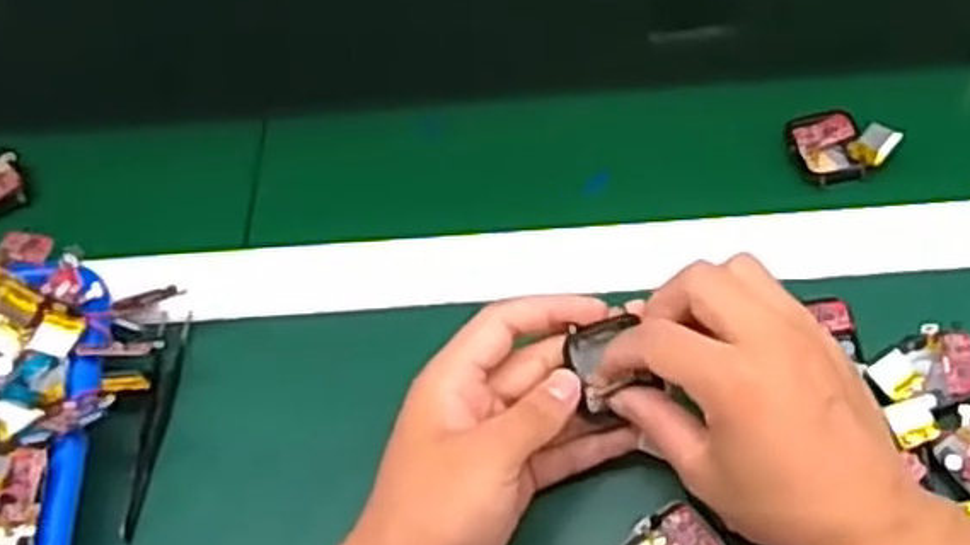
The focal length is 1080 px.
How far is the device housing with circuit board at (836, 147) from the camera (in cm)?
57.4
